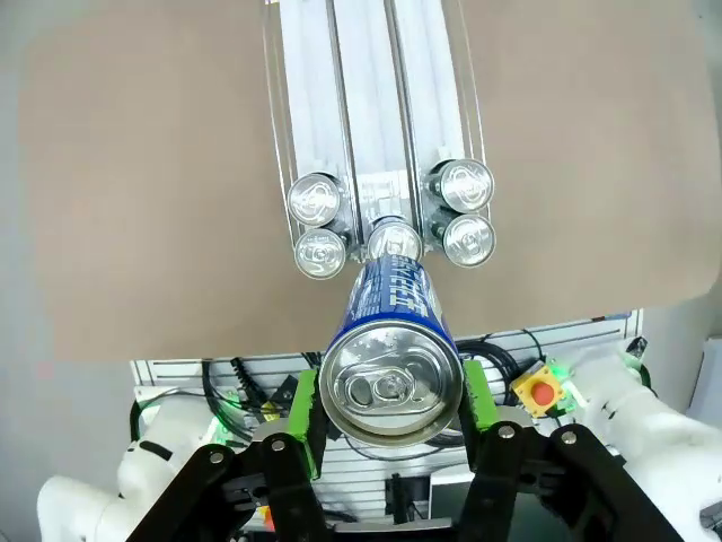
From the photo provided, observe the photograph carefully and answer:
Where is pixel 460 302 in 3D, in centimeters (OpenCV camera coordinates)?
(13.5, 3.5, 54.1)

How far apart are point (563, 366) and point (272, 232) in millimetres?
581

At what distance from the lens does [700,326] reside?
1461 mm

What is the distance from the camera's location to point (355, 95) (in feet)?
1.564

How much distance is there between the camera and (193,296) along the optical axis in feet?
1.804

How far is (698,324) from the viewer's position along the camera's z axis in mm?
1459

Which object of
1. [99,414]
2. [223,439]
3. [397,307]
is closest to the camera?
[397,307]

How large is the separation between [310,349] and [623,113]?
570mm

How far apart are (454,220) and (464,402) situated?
0.271m

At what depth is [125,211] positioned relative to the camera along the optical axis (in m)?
0.524

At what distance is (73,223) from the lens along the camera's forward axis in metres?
0.530

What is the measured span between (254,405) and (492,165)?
0.577m

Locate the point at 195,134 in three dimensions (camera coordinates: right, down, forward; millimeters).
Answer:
(-223, -191, 499)

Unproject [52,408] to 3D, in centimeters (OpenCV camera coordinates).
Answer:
(-162.8, 69.5, 163.7)

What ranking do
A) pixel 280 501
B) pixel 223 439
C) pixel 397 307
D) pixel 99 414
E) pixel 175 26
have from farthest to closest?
pixel 99 414, pixel 223 439, pixel 175 26, pixel 397 307, pixel 280 501

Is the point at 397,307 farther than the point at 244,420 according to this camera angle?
No

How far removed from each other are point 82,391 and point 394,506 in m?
1.646

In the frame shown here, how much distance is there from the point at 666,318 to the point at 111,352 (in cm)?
197.6

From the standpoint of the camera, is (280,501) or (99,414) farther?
(99,414)

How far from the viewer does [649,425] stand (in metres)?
0.469

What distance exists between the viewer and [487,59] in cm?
46.6

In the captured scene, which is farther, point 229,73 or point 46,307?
point 46,307

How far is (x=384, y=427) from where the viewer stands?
0.428 ft
